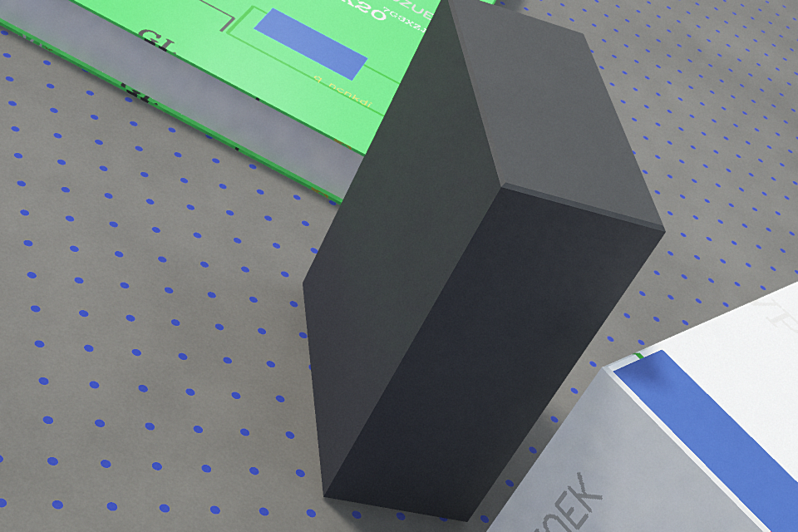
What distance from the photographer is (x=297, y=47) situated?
43.2cm

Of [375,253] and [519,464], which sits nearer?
[375,253]

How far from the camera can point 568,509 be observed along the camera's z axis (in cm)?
30.0

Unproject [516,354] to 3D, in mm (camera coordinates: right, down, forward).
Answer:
(26, 19, 295)

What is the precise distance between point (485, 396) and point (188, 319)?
3.45 inches

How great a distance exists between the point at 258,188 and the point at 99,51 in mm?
65

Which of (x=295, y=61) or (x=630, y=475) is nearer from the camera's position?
(x=630, y=475)

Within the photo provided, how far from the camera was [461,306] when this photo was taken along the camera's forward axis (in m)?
0.284

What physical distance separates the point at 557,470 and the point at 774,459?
47 millimetres

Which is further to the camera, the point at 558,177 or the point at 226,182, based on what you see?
the point at 226,182

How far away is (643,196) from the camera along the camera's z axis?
0.283 meters

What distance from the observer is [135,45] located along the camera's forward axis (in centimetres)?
40.5

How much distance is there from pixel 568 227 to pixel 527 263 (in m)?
0.012

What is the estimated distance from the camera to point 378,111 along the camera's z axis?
0.423 metres

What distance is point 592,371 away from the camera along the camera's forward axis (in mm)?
402

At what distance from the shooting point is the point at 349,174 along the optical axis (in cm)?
40.9

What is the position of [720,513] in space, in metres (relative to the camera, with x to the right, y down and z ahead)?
(0.065, 0.050, 0.273)
